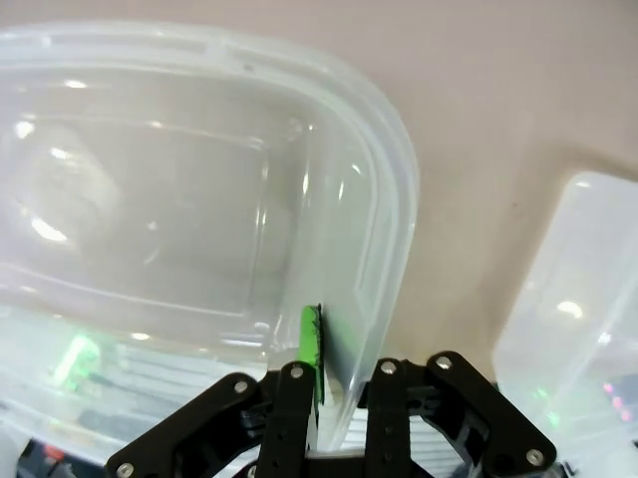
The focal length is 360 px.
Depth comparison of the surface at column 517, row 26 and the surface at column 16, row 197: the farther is the surface at column 16, row 197.
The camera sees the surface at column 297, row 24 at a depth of 15.9 cm.
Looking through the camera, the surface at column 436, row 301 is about 23.6 cm away.
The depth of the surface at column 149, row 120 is 17.5 cm.
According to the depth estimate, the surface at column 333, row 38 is 16.2 cm from the camera.
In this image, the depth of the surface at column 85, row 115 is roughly 17.1 cm.
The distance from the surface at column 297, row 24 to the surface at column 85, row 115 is 13.1 cm.
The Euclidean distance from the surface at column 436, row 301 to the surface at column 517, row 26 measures 18.4 cm.
